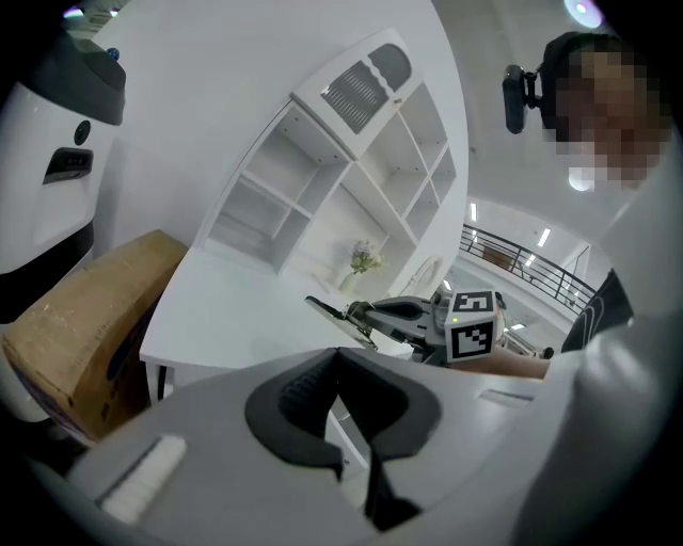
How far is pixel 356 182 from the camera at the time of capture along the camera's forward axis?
664 millimetres

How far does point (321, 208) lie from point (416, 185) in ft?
1.969

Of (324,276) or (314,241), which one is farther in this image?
(324,276)

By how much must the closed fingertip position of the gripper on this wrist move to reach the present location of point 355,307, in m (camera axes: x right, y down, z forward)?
(0.020, 0.007, 0.150)

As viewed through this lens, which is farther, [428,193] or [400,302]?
[428,193]

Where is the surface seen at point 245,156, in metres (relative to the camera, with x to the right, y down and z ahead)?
(-0.244, -0.302, 0.334)

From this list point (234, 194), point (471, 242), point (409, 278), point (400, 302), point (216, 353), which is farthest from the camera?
point (471, 242)

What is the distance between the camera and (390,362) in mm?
82

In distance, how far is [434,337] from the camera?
0.187m

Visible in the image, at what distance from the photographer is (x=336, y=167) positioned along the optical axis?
539 millimetres

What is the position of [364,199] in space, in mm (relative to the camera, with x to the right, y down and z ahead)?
(134, -377, 804)

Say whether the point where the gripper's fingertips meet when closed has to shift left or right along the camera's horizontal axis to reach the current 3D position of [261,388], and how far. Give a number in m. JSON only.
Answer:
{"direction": "left", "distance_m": 0.042}

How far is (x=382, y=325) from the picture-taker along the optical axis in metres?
0.231

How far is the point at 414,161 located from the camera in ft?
2.335

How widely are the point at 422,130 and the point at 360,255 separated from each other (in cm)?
90.4

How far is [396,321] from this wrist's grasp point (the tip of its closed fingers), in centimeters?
13.8

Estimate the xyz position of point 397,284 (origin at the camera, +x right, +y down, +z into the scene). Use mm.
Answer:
(610, 137, 1620)

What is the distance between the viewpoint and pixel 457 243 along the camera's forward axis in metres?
2.237

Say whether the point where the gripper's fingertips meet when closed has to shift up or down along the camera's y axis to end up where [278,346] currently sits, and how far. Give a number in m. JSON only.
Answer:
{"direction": "down", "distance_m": 0.087}

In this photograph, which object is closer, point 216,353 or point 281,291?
point 216,353

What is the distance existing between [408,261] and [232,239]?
984 millimetres

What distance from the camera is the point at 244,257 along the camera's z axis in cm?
51.5

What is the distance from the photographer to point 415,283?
1.787 m

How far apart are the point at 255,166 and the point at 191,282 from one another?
0.518 m

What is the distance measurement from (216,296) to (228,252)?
0.849 feet

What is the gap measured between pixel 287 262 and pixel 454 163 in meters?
1.222

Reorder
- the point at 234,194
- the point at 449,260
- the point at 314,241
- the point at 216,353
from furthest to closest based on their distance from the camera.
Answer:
1. the point at 449,260
2. the point at 314,241
3. the point at 234,194
4. the point at 216,353
